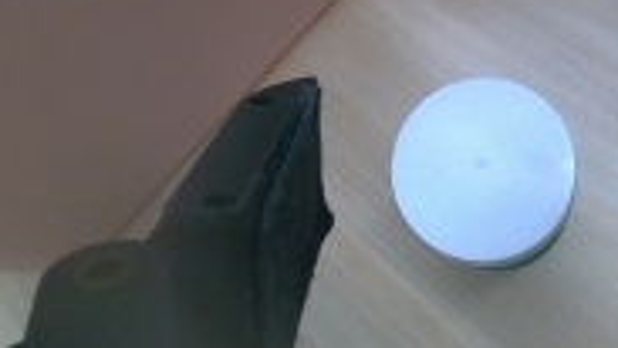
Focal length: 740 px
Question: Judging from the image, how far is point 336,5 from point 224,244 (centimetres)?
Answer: I'd say 16.5 centimetres.

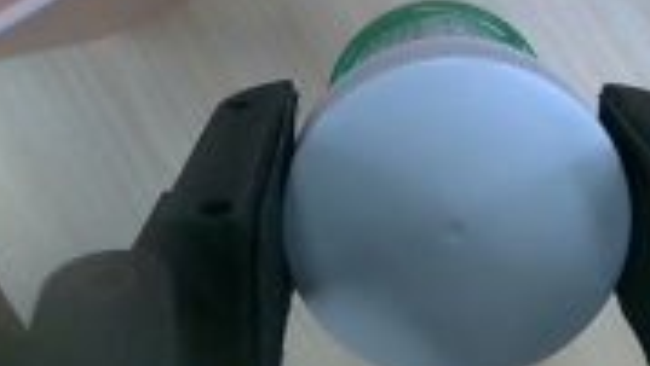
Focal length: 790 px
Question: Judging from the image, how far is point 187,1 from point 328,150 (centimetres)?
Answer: I'd say 18.3 centimetres.

